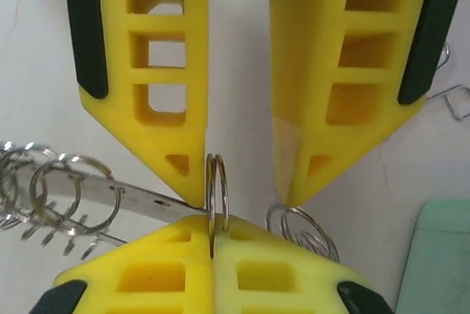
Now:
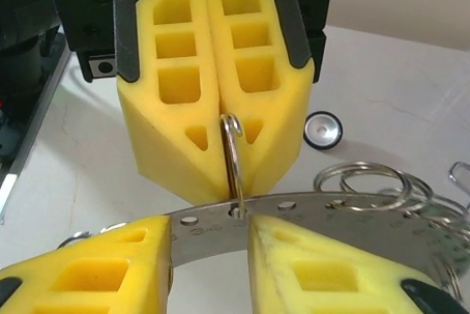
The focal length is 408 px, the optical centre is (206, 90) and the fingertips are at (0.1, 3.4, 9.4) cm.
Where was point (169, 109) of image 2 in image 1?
[146, 132]
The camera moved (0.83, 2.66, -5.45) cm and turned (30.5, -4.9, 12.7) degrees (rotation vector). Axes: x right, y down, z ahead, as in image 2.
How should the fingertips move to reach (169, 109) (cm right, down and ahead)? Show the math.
In image 1: (146, 132)
Lens distortion: small
Corrected for the turn = (146, 132) rotated by (-30.5, 4.9, -12.7) degrees = (213, 399)
Disparity in y = 399 - 109 = 290 px
Pixels from centre = 399 - 90 = 309 px
Depth = (focal length × move down - pixels from centre × move ahead) / disparity = (408 × 2.66 - 309 × (-5.45)) / 290 = (1085.28 - (-1684.05)) / 290 = 2769.33 / 290 = 9.5 cm
Right of the camera = (x - centre x) × depth / focal length = (169 - 206) × 9.5 / 408 = -0.9 cm
Down from the camera = (y - centre y) × depth / focal length = (109 - 90) × 9.5 / 408 = 0.4 cm
Offset = (right, down, depth) - fingertips = (-0.9, 0.4, 9.5) - (0.1, 3.4, 9.4) = (-1.0, -3.0, 0.1) cm
Between the fingers? no
